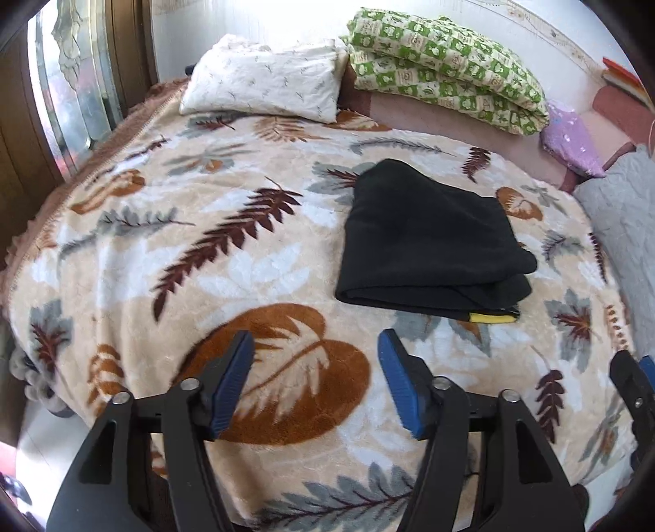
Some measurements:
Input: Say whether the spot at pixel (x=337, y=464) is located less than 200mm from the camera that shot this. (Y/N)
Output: Y.
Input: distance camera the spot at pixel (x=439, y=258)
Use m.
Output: Approximately 0.201m.
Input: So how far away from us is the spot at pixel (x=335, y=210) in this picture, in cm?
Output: I'd say 29.8cm.
